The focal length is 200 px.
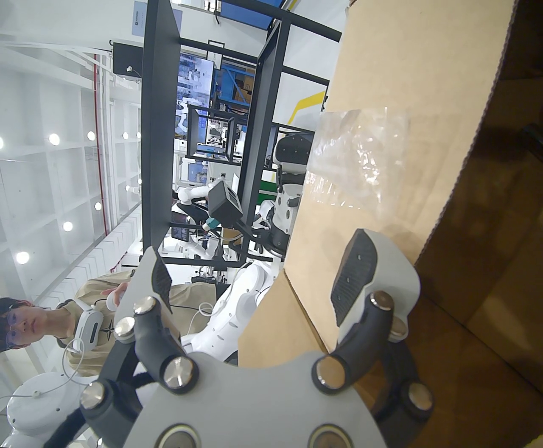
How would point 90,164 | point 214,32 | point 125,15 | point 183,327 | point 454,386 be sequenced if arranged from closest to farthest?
point 454,386 → point 183,327 → point 125,15 → point 214,32 → point 90,164

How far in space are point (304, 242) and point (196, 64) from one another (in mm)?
3557

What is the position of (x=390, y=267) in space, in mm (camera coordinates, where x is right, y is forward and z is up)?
(47, 78, -17)

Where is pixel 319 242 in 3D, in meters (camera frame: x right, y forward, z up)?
(0.040, 0.161, -0.015)

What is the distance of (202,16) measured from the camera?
110.41 inches

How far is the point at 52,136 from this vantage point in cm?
291.9

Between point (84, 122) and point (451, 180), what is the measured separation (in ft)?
17.076

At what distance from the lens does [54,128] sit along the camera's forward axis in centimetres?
294.4

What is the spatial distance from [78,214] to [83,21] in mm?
3056

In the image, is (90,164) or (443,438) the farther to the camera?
(90,164)

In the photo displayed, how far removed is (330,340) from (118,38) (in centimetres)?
404.5

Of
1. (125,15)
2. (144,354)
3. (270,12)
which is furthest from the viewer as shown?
(125,15)

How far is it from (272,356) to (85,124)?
516.8 cm

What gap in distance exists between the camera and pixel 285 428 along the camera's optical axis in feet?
0.149

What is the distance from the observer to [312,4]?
2087mm

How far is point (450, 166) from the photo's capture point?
7.6 cm

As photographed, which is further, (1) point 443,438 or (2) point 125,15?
(2) point 125,15

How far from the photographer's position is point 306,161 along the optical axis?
30.3cm

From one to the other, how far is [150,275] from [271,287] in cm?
15.3

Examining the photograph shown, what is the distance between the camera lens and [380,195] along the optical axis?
0.354 ft

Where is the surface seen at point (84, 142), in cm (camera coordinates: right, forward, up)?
(-343.5, 359.2, 155.2)

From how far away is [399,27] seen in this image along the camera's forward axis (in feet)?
0.307

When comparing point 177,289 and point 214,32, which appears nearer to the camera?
point 177,289
